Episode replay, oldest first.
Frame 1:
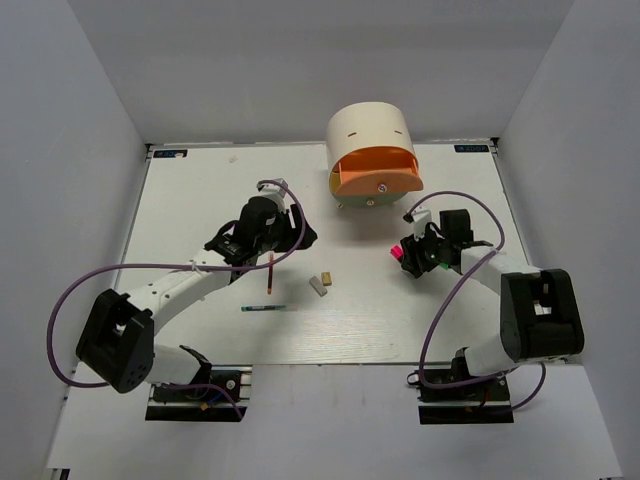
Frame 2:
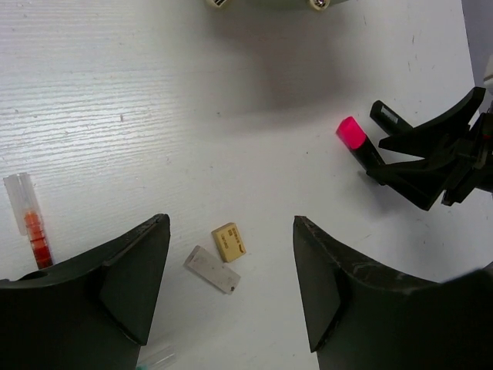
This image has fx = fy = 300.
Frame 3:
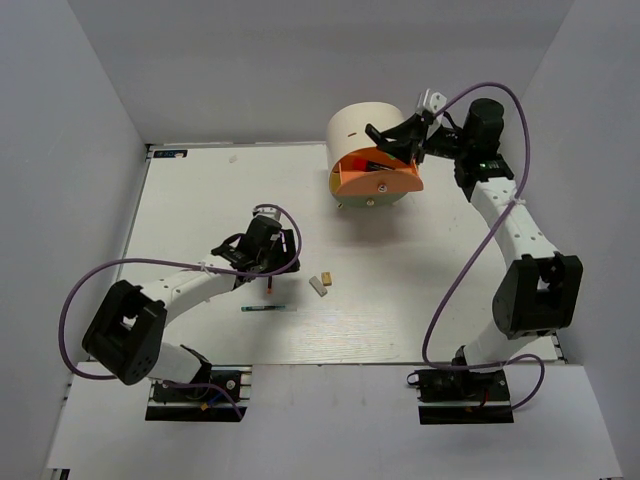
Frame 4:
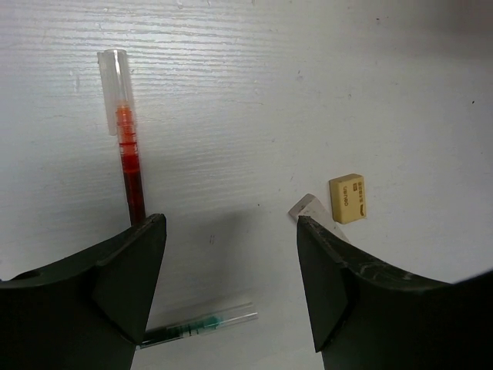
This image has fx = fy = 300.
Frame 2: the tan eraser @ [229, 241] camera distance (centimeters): 29
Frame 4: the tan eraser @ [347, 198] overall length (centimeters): 3
